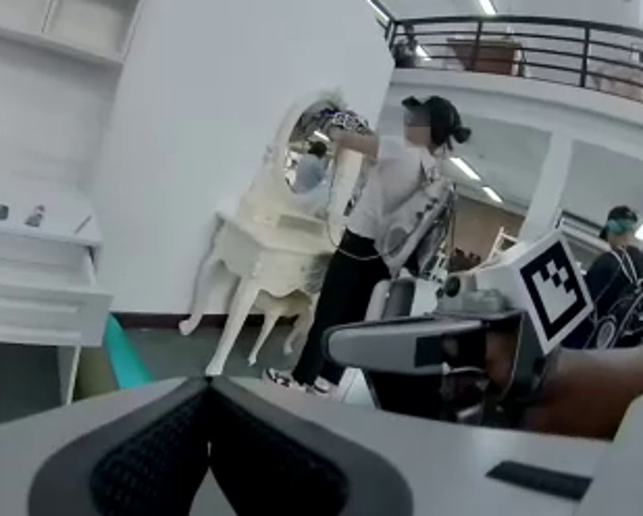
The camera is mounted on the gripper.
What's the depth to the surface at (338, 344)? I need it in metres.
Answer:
0.22 meters
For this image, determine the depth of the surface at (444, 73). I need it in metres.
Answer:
3.81 meters
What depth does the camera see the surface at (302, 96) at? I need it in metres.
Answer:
1.65 meters
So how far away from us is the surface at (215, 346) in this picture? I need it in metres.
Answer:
1.78 meters
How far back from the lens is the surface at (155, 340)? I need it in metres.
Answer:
1.55 meters
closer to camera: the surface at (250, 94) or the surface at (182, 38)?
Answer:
the surface at (182, 38)
